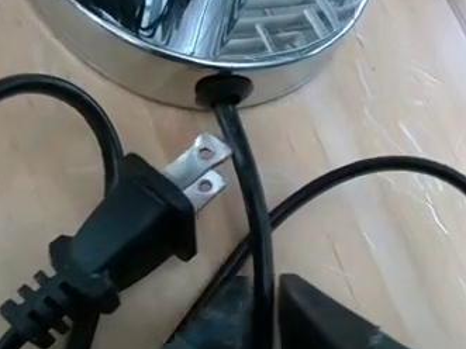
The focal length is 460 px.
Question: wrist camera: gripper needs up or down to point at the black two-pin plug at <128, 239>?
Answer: up

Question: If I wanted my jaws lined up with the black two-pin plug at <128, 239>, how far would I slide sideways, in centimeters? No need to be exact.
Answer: 3 left

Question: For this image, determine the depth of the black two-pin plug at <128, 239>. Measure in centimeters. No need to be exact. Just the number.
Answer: 8

